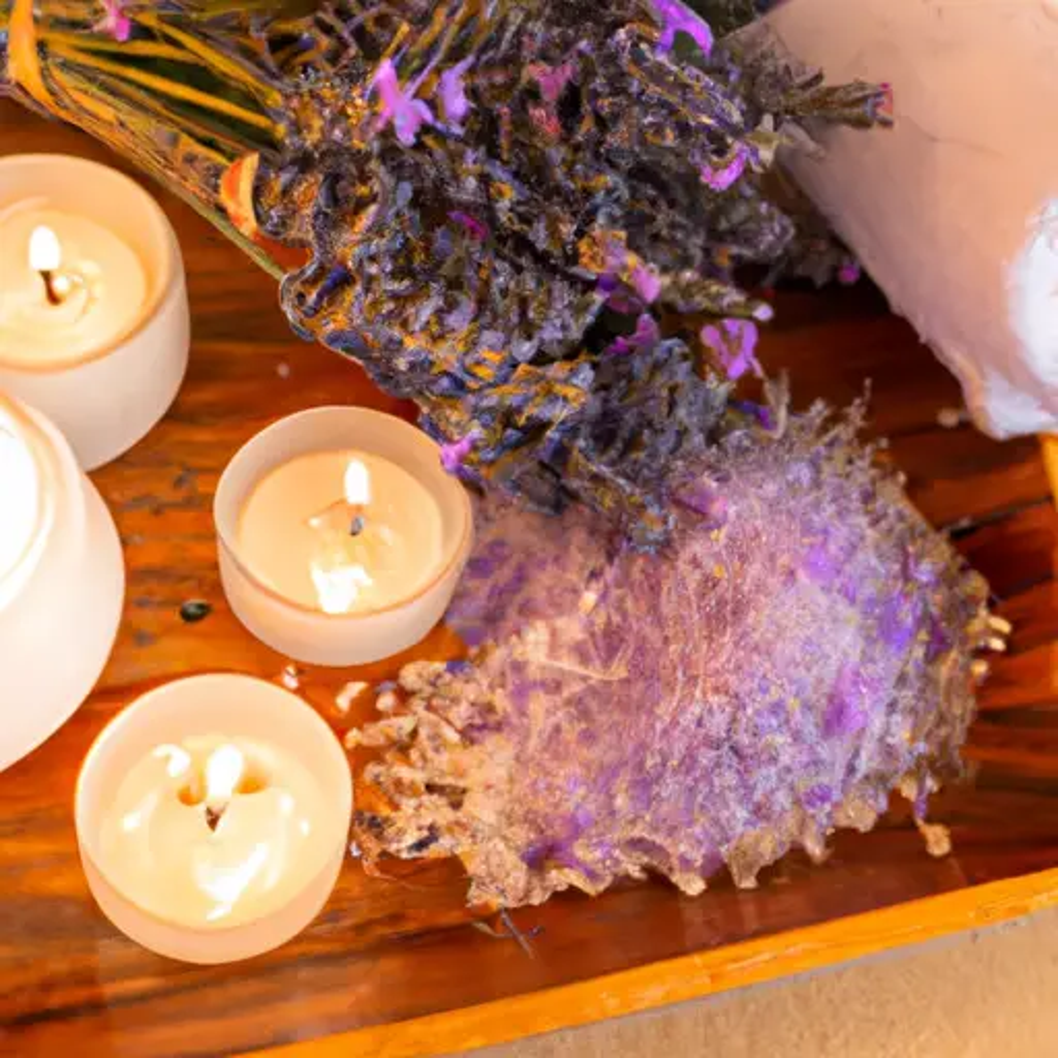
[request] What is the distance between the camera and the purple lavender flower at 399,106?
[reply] Roughly 0.272 metres.
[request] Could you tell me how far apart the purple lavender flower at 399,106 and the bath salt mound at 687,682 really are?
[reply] Roughly 0.094 metres.
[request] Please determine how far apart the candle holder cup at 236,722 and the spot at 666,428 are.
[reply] Roughly 0.076 metres.
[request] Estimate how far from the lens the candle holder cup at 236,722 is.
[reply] Roughly 0.308 metres.
